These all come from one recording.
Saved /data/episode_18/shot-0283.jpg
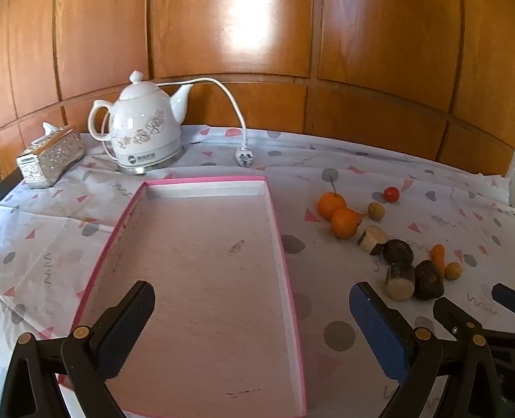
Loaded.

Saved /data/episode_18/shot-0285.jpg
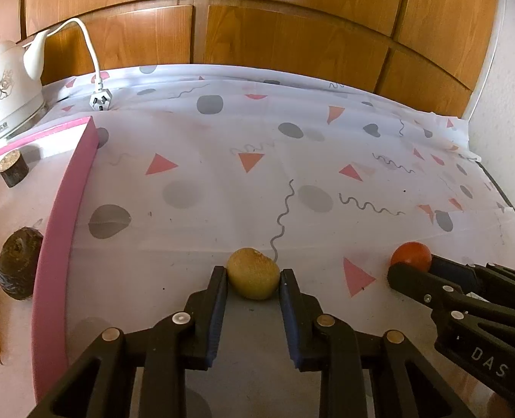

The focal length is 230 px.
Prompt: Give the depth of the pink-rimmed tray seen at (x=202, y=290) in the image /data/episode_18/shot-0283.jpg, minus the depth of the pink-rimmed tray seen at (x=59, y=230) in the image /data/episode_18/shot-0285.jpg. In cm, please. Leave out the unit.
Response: 12

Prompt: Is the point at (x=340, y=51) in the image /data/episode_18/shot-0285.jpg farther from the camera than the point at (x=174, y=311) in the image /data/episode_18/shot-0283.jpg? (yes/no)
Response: Yes.

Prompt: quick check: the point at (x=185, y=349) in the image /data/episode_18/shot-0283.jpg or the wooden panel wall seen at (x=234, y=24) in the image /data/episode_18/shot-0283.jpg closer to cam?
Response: point at (x=185, y=349) in the image /data/episode_18/shot-0283.jpg

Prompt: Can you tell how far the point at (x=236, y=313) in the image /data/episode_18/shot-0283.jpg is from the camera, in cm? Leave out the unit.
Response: 20

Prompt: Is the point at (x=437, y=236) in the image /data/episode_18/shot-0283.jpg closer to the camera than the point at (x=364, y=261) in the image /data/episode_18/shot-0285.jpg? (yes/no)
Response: No.

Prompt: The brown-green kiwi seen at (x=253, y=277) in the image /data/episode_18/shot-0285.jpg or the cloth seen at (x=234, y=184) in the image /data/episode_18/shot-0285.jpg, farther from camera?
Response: cloth

